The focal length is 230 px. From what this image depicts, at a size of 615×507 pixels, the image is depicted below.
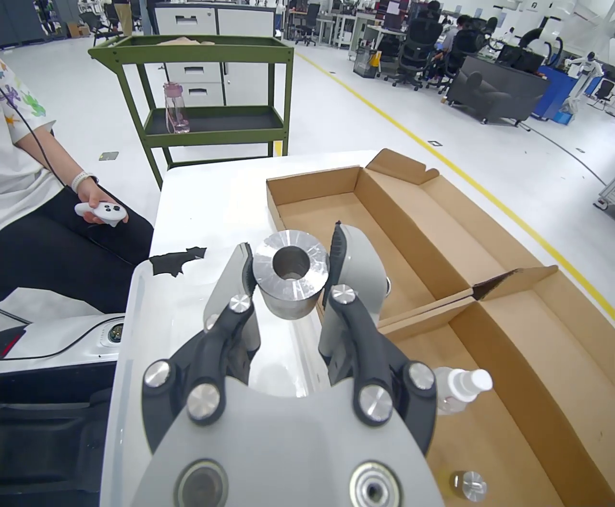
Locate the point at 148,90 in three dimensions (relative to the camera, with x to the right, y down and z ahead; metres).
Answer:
(-0.742, -0.740, 1.085)

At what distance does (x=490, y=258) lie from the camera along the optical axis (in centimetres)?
42.6

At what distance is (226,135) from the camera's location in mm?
1042

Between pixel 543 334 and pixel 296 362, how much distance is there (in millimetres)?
343

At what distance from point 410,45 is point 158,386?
485.8 cm

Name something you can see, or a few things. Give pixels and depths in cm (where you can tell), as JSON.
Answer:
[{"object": "green cart", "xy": [192, 86], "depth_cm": 155.3}, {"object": "silver metal ring", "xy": [290, 279]}]

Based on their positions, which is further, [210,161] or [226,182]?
[210,161]

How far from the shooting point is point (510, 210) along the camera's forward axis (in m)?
1.543

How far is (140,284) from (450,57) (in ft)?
15.169

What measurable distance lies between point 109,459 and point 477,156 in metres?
2.793

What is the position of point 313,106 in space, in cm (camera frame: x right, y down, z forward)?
(14.6, -152.8, 258.6)

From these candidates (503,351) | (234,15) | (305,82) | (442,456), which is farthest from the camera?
(305,82)

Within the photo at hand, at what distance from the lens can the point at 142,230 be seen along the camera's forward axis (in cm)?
65.7

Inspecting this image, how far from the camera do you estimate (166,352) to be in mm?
295

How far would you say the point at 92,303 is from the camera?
0.579 m

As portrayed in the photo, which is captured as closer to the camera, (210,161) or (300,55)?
(210,161)

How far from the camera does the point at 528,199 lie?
5.408 ft

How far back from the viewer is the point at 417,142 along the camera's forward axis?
85.03 inches
